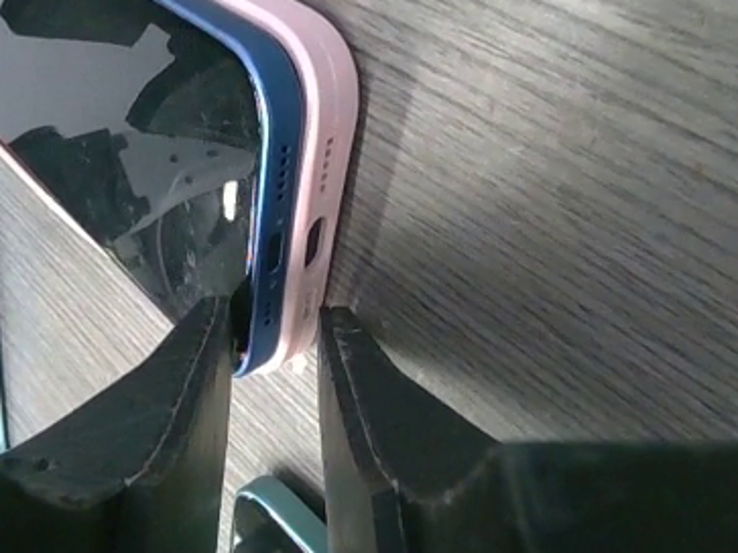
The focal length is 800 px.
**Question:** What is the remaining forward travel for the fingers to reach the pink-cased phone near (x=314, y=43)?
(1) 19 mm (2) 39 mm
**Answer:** (1)

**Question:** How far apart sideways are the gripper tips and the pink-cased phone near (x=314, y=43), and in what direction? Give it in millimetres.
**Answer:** right 7 mm

